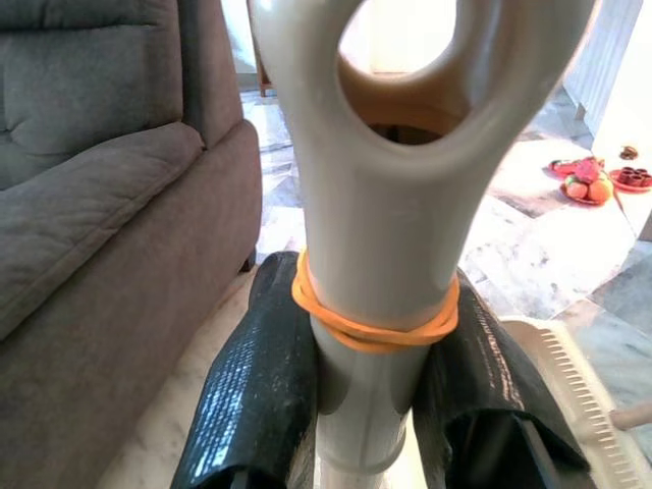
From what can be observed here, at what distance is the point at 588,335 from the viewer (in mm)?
1021

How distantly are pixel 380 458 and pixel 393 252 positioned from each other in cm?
5.3

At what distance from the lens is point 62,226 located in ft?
1.934

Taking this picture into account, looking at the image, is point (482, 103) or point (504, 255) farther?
point (504, 255)

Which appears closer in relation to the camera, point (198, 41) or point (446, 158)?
point (446, 158)

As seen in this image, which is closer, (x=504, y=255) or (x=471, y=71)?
(x=471, y=71)

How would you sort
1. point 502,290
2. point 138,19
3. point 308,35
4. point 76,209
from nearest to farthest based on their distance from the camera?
point 308,35, point 76,209, point 138,19, point 502,290

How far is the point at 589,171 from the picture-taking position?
146.5cm

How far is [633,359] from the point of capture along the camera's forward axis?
3.132ft

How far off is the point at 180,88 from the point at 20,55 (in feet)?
1.038

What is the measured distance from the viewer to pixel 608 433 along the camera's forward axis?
0.374 metres

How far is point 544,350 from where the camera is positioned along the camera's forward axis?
443 mm

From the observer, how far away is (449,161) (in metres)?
0.061

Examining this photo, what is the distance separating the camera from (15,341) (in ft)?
1.679

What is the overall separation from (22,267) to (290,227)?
102.1cm

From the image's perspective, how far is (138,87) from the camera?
2.696ft

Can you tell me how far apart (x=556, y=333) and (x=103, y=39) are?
2.997 ft

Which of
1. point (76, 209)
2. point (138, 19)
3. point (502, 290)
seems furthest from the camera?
point (502, 290)

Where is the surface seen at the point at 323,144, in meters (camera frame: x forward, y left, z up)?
(0.061, 0.001, 0.014)

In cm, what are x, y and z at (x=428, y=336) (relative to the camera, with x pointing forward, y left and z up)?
(6.1, -1.4, -1.4)

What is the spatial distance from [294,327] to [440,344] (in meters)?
0.025

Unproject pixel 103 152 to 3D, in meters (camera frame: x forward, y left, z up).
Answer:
(0.784, 0.425, 0.169)

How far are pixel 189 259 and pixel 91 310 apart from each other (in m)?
0.264
